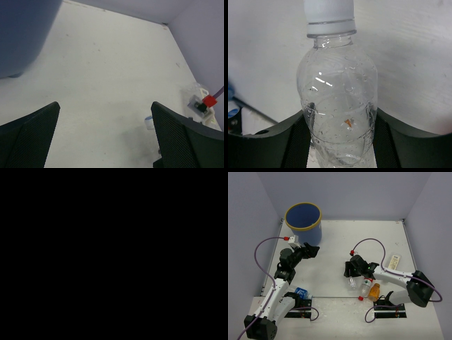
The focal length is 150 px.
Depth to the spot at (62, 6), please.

~50.1 cm

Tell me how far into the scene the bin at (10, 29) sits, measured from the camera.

~18.8 cm

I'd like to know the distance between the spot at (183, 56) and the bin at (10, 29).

~86.5 cm

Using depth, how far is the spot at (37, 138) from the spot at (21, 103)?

~25.3 cm

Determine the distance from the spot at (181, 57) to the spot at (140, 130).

~52.4 cm

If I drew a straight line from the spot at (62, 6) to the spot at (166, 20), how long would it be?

~62.0 cm

